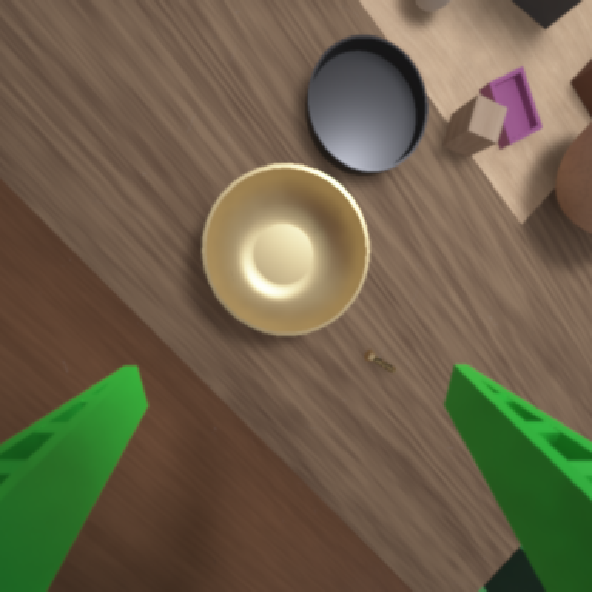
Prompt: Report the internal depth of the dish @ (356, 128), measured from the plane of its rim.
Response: 0.016 m.

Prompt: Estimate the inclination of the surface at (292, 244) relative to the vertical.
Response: 90°.

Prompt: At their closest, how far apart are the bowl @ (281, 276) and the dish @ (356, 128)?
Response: 0.036 m.

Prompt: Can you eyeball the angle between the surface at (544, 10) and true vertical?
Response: 0°.

